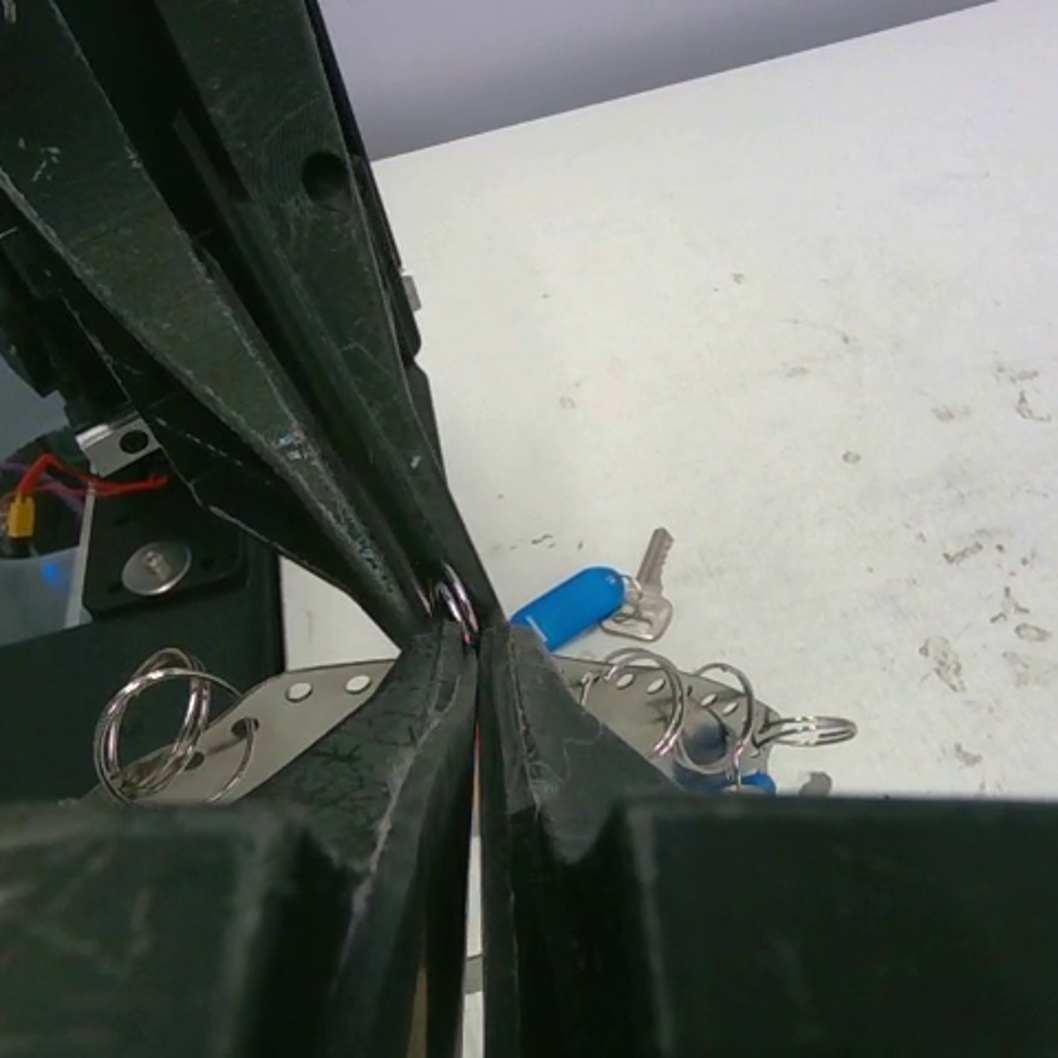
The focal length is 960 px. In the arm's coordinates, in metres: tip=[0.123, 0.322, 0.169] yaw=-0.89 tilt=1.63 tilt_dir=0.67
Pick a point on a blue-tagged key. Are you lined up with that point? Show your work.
Blue-tagged key: at (563, 616)
Spot straight below the gripper: (589, 994)
Error right in the picture ~ 0.000 m
Error up in the picture ~ 0.132 m
Picture right, in the arm's axes = (cos(yaw), sin(yaw)) = (cos(-0.89), sin(-0.89)) = (0.629, -0.777)
Picture up, in the arm's axes = (-sin(yaw), cos(yaw)) = (0.777, 0.629)
Move = error right * picture right + error up * picture up = 0.000 * (0.629, -0.777) + 0.132 * (0.777, 0.629) = (0.103, 0.083) m
New position = tip + move = (0.123, 0.322) + (0.103, 0.083) = (0.226, 0.405) m
Distance to move = sqrt(0.103**2 + 0.083**2) = 0.132 m
Lined up (within 0.02 m)? 0.132 >= 0.02, so no
